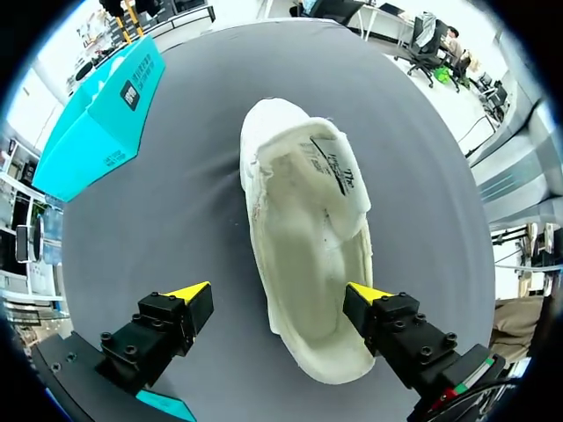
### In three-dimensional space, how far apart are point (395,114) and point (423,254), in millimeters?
It comes to 252 mm.

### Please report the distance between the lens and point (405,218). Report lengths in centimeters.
Roughly 21.1 cm.

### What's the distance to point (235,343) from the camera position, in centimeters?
It's 17.4 cm away.

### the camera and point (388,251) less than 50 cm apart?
Yes

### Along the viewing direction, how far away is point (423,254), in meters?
Close to 0.197 m.

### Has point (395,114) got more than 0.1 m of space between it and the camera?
Yes

